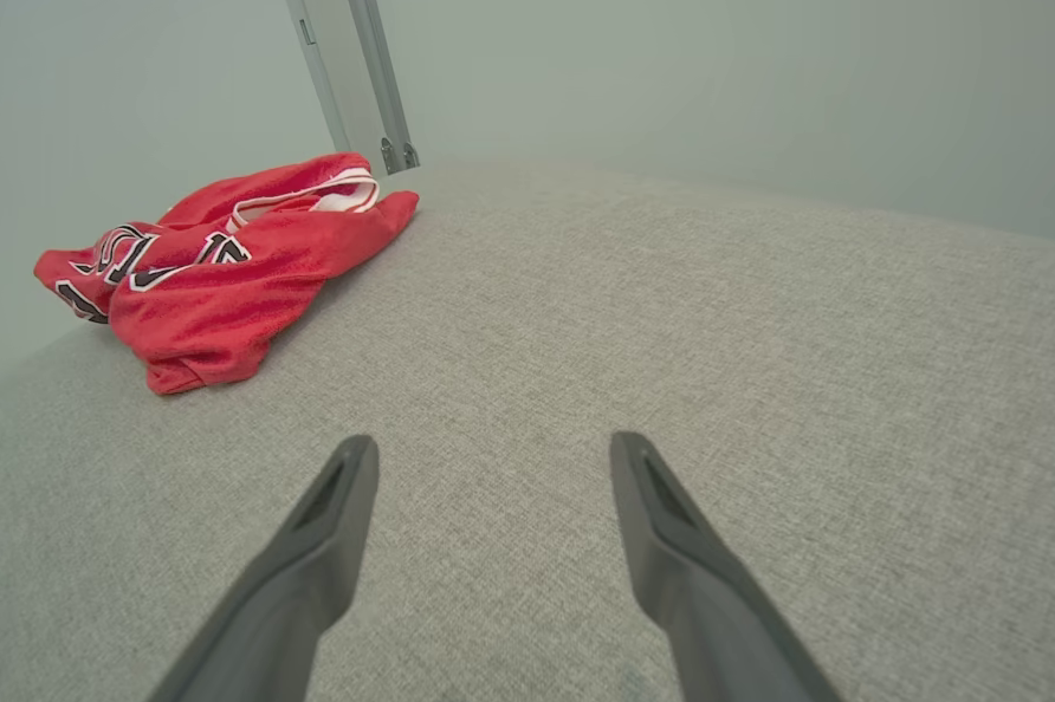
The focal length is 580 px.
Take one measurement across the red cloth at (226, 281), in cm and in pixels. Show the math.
Actual size: about 20.4 cm
Endpoints: (112, 328), (415, 204)
Size in the image = sqrt((415 - 112)^2 + (328 - 204)^2) = 327 px
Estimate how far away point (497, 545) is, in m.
0.183
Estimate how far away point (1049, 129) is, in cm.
44.3
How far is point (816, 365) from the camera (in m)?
0.211
